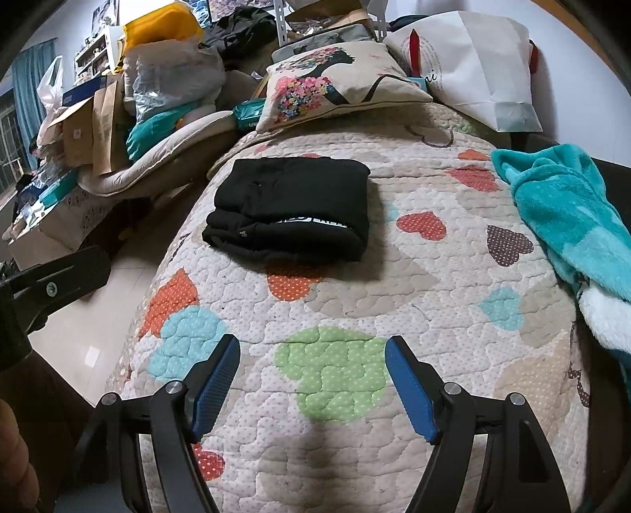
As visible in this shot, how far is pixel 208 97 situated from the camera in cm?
66.7

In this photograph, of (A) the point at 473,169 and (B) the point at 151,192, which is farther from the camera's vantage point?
(B) the point at 151,192

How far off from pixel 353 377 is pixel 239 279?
152 mm

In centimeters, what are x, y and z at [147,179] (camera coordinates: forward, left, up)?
(55.9, 48.0, 23.1)

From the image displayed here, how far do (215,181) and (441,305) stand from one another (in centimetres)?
46.7

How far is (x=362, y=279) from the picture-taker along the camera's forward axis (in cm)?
23.7

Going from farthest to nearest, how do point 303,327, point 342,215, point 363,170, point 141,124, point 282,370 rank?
point 141,124, point 363,170, point 342,215, point 303,327, point 282,370

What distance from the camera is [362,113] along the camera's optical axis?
20.21 inches

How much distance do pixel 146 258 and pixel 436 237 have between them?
3.518 ft

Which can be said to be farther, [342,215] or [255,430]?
[342,215]

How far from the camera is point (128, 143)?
533 millimetres

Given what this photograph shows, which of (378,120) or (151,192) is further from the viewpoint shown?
(151,192)

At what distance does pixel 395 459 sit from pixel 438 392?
0.319ft

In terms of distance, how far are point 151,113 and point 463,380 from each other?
0.87 meters

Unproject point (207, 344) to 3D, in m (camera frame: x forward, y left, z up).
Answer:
(0.196, 0.098, -0.078)

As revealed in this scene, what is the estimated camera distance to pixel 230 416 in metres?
0.14

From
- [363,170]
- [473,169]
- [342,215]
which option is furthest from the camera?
[473,169]

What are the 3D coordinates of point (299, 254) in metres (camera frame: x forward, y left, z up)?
(0.237, 0.016, 0.002)

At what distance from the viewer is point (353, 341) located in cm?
18.8

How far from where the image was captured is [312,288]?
0.768ft

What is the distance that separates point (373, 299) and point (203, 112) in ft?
2.62

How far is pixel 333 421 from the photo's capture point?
0.14 metres

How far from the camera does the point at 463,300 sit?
204mm
